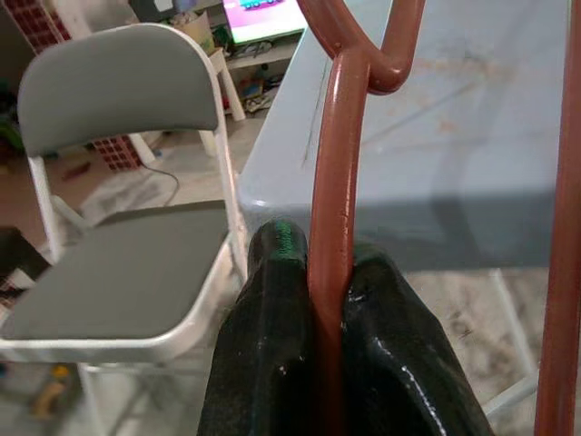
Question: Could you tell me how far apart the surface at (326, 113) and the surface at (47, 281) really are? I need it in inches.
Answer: 35.5 in

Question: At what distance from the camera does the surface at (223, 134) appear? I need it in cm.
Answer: 69.3 cm

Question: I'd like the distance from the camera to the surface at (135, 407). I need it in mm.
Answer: 923 mm

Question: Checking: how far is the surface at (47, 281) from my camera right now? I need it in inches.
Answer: 31.0 in

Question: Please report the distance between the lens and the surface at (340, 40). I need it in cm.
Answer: 8.7 cm

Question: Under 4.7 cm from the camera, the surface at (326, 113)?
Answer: No

